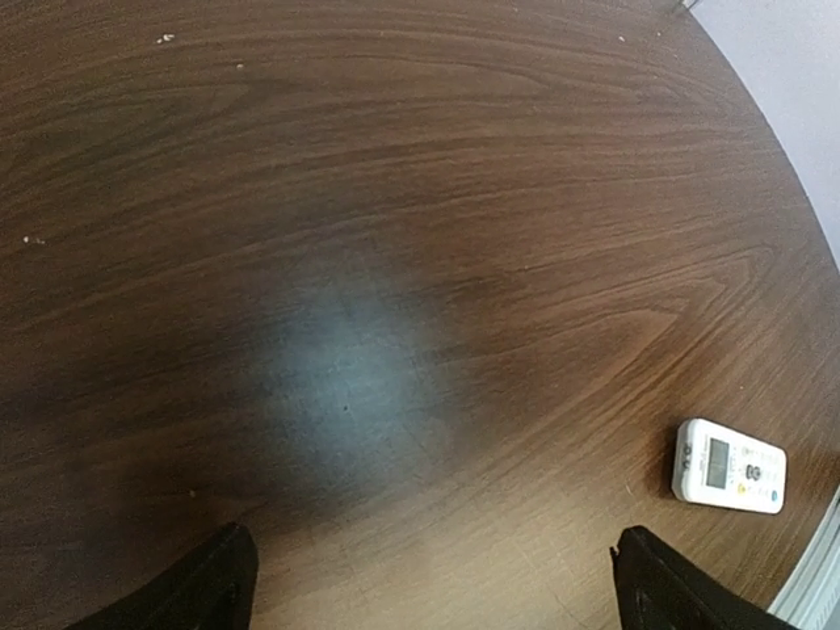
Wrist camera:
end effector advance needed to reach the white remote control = 10.4 centimeters
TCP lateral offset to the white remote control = right 17.7 centimeters
